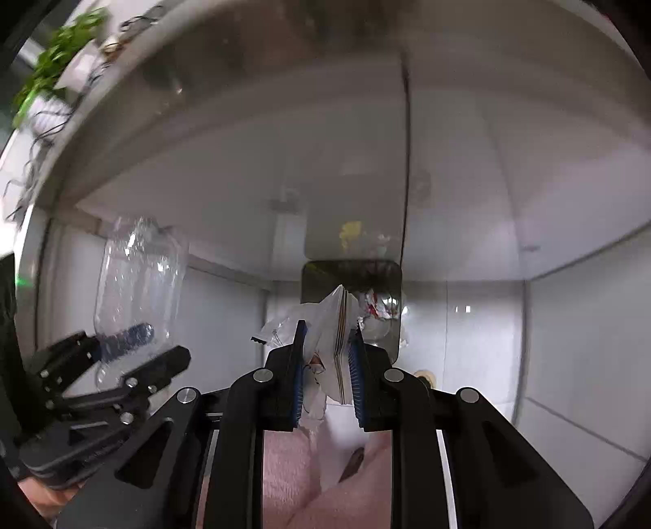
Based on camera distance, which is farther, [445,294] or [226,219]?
[445,294]

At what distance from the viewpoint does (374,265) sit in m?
0.461

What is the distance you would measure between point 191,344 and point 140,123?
55.2cm

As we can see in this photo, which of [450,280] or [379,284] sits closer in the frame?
[379,284]

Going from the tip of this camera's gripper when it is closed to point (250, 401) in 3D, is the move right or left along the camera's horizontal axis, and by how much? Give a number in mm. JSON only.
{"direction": "left", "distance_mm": 23}

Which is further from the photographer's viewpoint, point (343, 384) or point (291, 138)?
point (291, 138)

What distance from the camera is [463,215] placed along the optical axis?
22.9 cm

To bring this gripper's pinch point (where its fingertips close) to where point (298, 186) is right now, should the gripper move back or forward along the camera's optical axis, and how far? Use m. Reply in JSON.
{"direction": "forward", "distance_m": 0.069}

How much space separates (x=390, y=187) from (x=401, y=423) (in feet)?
0.585

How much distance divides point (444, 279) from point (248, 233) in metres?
0.569

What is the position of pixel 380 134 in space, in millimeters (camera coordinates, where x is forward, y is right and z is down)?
(125, 31, -75)

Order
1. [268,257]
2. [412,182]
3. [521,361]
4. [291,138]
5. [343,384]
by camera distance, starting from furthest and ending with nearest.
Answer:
[521,361] → [268,257] → [412,182] → [291,138] → [343,384]

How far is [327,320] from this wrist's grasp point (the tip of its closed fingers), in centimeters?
1.4

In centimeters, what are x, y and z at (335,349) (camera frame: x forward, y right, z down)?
(11.3, 0.5, 3.8)

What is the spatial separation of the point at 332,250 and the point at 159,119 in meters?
0.337

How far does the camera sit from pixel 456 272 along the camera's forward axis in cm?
54.6

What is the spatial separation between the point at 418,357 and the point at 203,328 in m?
0.635

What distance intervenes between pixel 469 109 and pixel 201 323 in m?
0.638

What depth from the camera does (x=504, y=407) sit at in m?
0.595

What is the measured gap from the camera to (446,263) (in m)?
0.466

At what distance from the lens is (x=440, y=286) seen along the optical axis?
2.439 ft

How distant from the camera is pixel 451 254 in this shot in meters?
0.382

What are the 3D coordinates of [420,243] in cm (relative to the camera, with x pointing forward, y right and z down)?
(34.6, 13.9, -3.5)

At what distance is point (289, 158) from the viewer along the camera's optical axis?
0.154 metres

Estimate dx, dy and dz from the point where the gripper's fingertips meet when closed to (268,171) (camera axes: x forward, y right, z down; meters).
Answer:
(0.042, -0.042, -0.107)

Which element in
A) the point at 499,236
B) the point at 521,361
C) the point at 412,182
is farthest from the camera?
the point at 521,361

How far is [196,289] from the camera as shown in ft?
1.740
